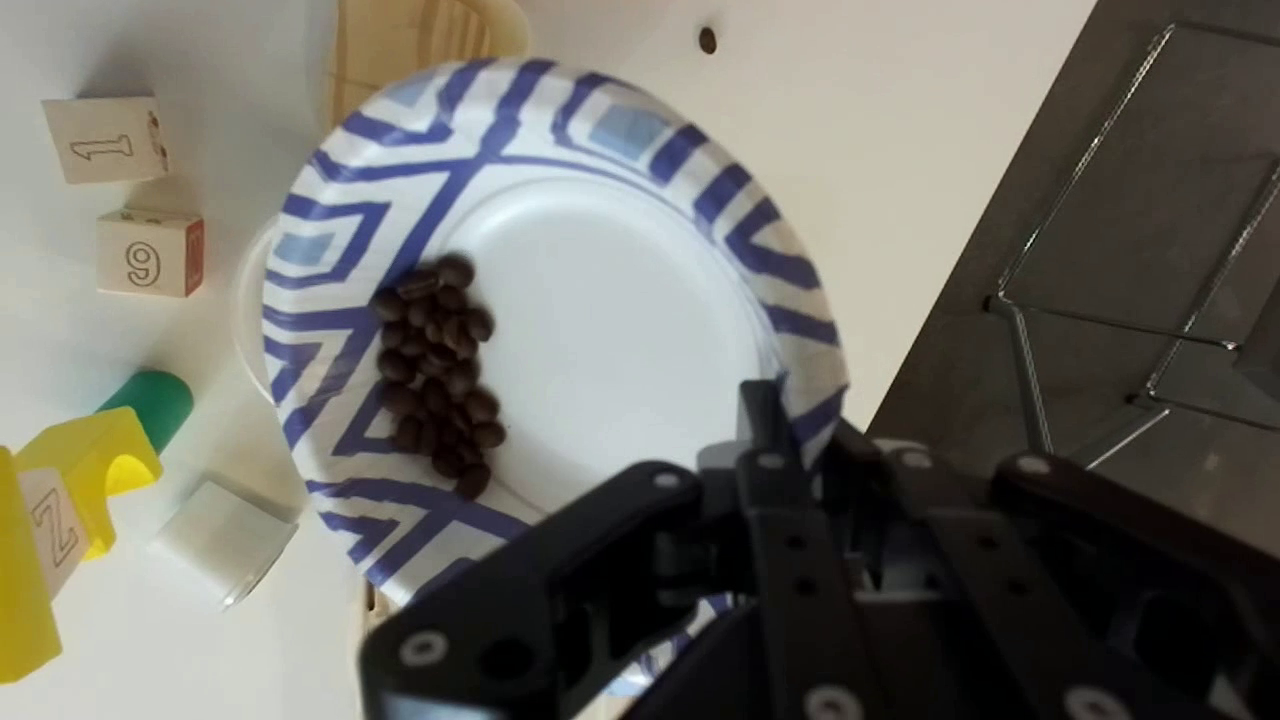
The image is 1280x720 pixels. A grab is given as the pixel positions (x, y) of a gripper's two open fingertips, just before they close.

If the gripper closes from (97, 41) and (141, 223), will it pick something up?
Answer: No

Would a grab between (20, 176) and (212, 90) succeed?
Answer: Yes

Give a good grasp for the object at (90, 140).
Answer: [[43, 140], [194, 136]]

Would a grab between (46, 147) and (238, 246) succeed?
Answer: No

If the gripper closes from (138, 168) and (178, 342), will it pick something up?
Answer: No

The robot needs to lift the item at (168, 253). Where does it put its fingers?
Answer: [[82, 239], [230, 254]]

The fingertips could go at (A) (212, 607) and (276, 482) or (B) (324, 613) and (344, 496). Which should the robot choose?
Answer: A

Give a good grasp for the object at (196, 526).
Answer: [[119, 498], [309, 571]]

